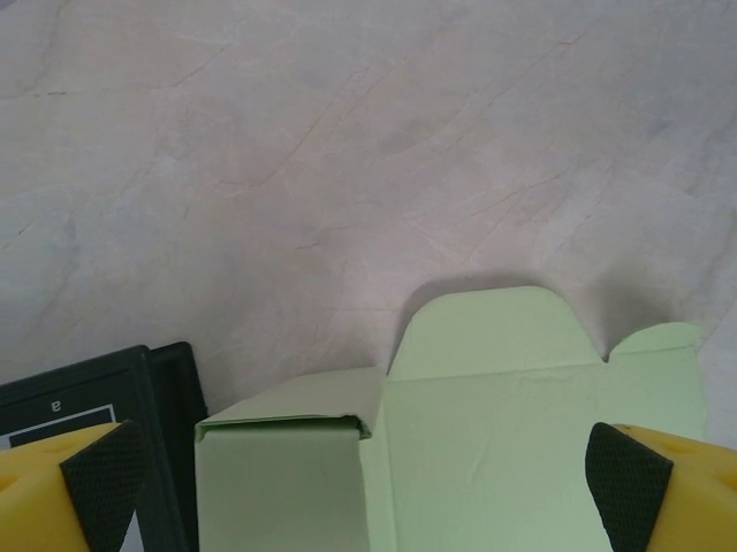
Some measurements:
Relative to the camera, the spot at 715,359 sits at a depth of 20.2cm.
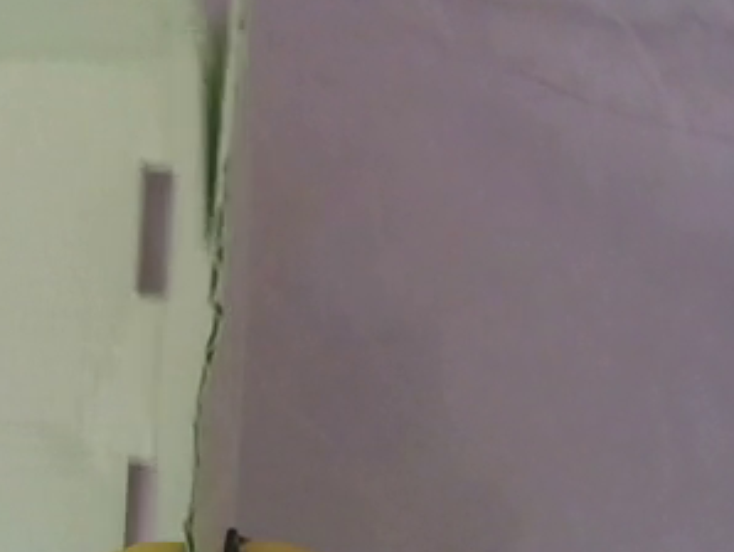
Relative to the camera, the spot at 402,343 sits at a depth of 15.4cm.
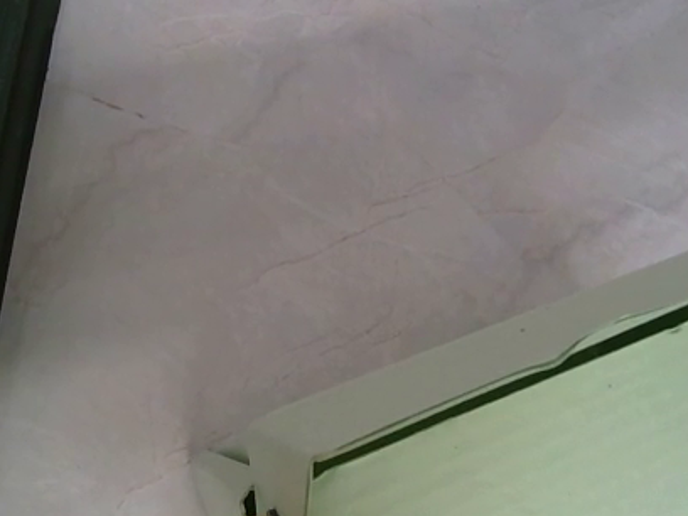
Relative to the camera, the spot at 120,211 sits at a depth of 20.4cm.
